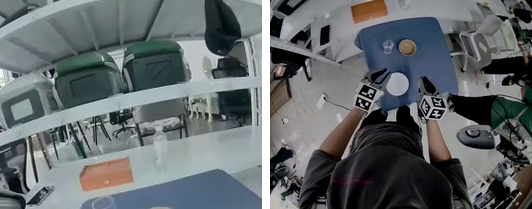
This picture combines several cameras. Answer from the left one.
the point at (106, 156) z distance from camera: 42.3 inches
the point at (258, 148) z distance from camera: 28.4 inches
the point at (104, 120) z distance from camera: 154.5 inches
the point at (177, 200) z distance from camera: 16.3 inches
